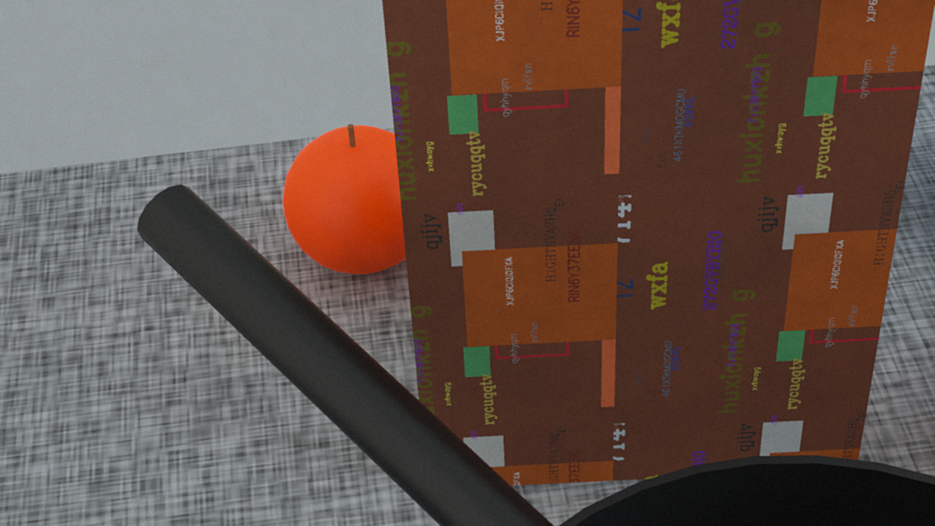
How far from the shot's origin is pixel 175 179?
77.6 centimetres

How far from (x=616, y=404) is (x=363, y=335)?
132 millimetres

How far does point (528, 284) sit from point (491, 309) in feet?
0.05

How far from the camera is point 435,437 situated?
0.49 meters

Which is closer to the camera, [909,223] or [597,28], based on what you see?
[597,28]

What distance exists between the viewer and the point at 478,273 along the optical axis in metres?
0.56

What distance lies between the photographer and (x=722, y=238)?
0.56m

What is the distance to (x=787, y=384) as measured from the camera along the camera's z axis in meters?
0.60

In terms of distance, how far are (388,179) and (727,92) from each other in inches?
8.07

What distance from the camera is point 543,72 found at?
51.0 centimetres

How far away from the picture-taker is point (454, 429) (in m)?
0.62

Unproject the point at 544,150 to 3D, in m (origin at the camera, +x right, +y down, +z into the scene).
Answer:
(0.023, -0.034, 0.530)

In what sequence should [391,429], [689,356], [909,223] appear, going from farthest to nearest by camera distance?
[909,223] → [689,356] → [391,429]

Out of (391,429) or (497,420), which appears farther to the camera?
(497,420)

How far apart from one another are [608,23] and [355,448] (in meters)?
0.23

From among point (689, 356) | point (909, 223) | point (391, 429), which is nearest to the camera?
point (391, 429)

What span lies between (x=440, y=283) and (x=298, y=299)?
6.1cm

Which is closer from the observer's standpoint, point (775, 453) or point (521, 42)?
point (521, 42)

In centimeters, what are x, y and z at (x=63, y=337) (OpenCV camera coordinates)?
(-16.4, 3.0, 70.6)

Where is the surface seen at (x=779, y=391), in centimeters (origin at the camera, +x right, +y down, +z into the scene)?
(10.9, 4.5, 60.7)

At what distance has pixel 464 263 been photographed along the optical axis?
56.1 cm

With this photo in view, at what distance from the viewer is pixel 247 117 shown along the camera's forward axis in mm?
1936

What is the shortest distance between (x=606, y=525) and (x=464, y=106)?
13.0 cm
